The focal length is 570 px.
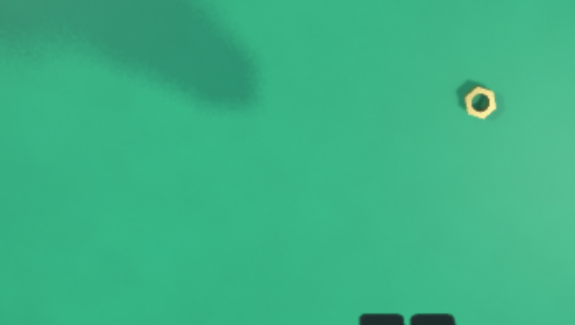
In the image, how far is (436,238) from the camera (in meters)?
0.20

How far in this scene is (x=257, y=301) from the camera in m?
0.22

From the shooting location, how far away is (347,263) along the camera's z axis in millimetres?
208

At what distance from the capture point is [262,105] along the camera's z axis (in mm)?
194

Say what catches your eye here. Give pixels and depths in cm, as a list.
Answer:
- nut [485, 109]: 18.2 cm

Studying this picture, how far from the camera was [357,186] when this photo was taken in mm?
199

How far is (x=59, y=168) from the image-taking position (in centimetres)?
21.0

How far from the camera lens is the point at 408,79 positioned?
0.610 feet

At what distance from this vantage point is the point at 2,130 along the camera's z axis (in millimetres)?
209
